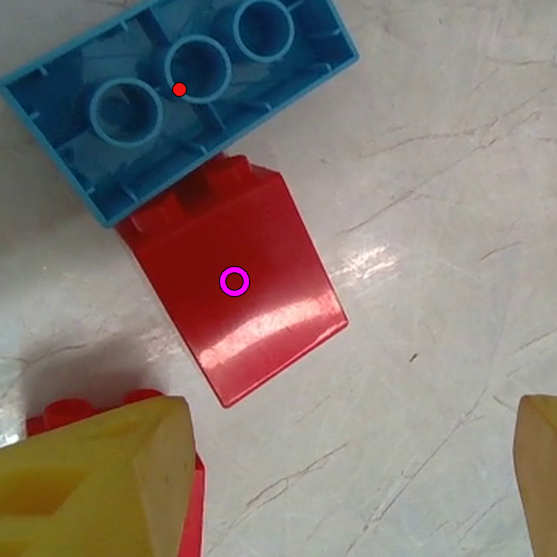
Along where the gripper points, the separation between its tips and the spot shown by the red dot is 51 mm.
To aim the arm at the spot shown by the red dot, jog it 34 mm left and 39 mm up.
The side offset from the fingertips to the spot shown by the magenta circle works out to 23 mm left.
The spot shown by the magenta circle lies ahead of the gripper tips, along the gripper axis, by 32 mm.
